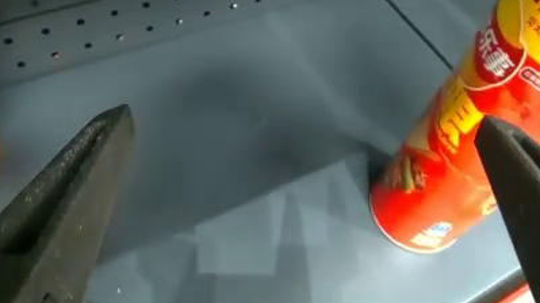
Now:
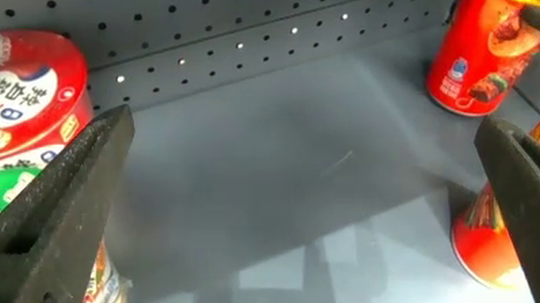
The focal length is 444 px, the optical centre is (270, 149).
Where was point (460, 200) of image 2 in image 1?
[377, 163]
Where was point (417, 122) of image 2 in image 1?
[338, 86]
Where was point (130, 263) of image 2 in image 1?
hidden
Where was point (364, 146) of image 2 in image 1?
[283, 112]
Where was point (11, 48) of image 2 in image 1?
out of view
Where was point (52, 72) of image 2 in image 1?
out of view
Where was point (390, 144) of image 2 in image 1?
[310, 108]
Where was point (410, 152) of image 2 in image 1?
[330, 116]
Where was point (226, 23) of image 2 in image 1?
out of view
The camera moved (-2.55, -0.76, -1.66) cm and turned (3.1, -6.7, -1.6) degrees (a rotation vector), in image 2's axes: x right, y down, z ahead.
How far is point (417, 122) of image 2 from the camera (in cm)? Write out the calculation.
Same point in image 1: (338, 86)
Lens distortion: small
Without the rotation = (338, 86) rotated by (-3.1, 6.7, 1.6) degrees = (393, 112)
Shift in x = 393 − 417 = -24 px
Pixels from centre = 393 − 270 = 123 px
Depth = (focal length × move right − pixels from centre × move ahead) ÷ shift = (444 × (-2.55) − 123 × (-1.66)) ÷ (-24) = (-1132.2 − (-204.18)) ÷ (-24) = -928.02 ÷ (-24) = 38.7 cm
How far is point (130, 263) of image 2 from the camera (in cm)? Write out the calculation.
Same point in image 1: hidden, so can't triangulate
Depth ≈ 30.2 cm
